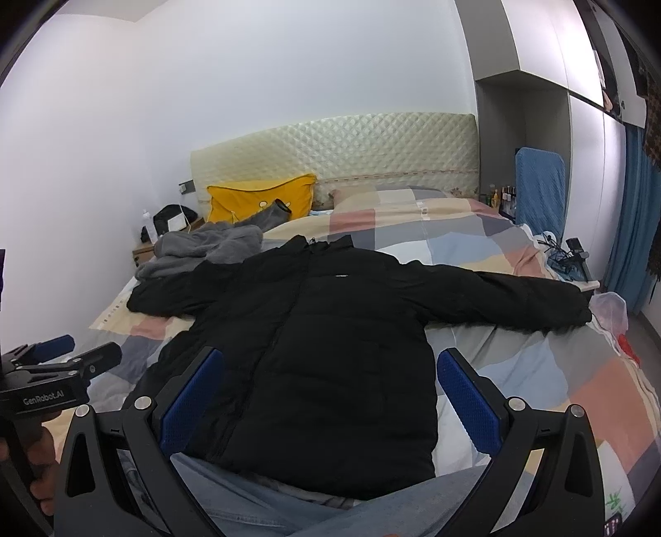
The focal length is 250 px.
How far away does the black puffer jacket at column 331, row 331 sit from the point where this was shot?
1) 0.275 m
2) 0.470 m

2

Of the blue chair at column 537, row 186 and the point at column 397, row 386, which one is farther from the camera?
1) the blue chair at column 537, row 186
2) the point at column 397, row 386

1

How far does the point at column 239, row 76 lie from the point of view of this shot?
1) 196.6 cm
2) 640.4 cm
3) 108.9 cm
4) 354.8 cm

3

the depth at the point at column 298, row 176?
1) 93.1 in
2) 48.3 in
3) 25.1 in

2

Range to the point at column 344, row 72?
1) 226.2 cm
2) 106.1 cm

2

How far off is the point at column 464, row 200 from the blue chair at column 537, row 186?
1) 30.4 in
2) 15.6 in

2

